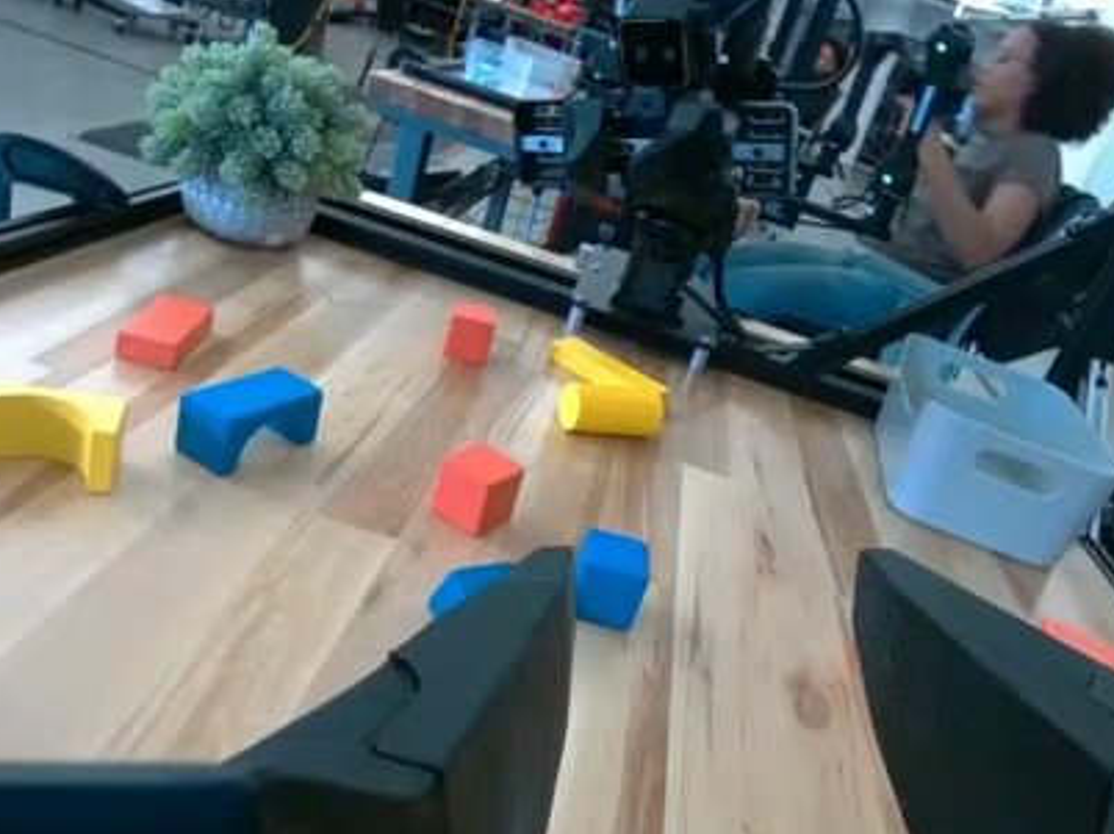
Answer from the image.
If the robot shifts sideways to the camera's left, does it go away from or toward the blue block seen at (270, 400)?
toward

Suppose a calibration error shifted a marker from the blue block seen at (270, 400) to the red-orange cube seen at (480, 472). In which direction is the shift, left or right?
right

